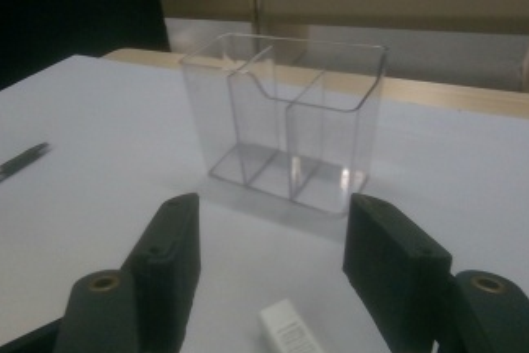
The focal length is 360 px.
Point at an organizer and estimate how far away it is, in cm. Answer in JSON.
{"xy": [291, 142], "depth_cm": 23.7}
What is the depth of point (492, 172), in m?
0.272
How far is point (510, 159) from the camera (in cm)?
27.9
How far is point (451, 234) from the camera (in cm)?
23.2
